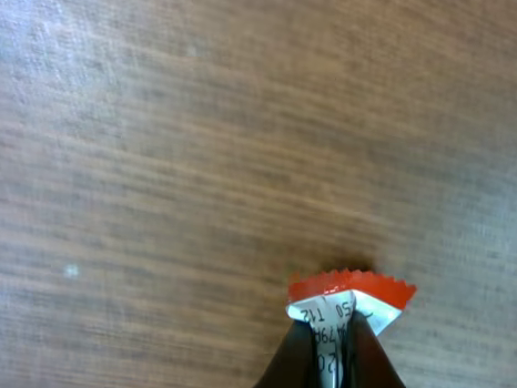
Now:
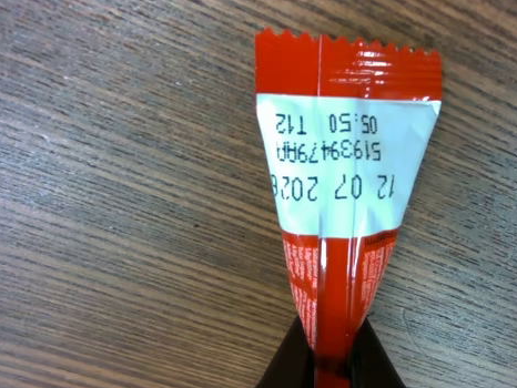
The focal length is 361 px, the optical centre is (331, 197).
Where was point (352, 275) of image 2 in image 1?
out of view
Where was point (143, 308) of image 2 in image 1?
out of view
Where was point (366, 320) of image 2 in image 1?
on the gripper
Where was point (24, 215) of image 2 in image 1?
out of view
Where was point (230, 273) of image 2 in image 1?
out of view
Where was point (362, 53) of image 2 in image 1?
moved
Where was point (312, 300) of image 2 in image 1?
moved
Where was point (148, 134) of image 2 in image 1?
out of view
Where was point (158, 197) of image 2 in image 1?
out of view
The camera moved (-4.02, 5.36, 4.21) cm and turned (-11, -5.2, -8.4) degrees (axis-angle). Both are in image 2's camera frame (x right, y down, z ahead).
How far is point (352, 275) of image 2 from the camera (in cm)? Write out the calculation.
Match in image 1: out of view, so can't triangulate
Depth ~ 7.1 cm
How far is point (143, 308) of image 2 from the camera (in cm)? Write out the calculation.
Match in image 1: out of view, so can't triangulate
Depth ~ 9.2 cm
